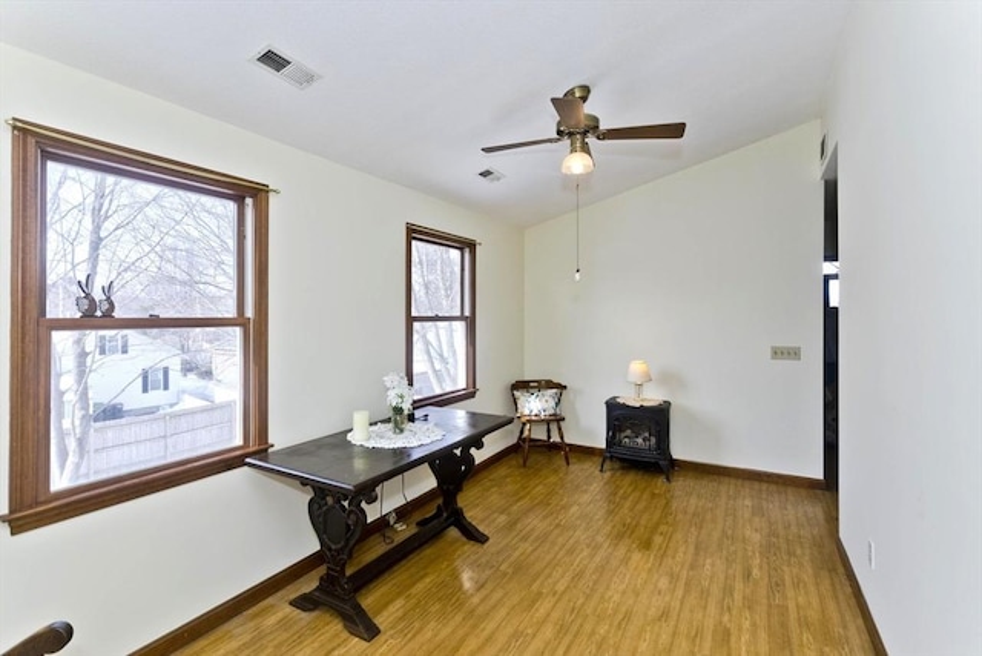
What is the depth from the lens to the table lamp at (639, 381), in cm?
444.9
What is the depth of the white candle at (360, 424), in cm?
274.0
